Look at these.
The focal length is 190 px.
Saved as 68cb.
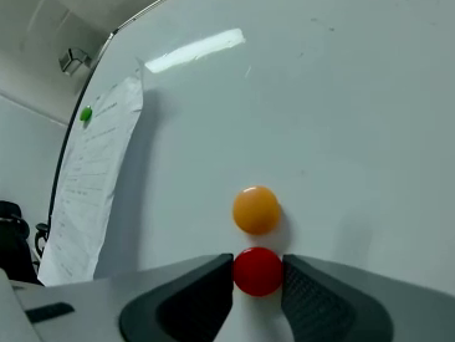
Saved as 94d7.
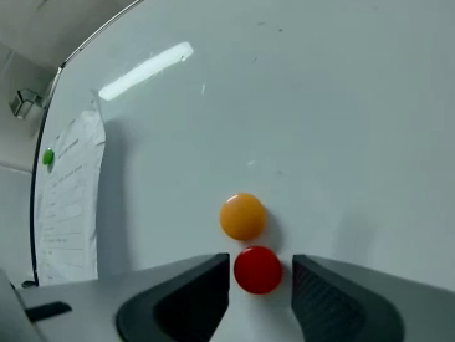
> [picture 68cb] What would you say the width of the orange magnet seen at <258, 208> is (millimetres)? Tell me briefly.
Looks like 29 mm.
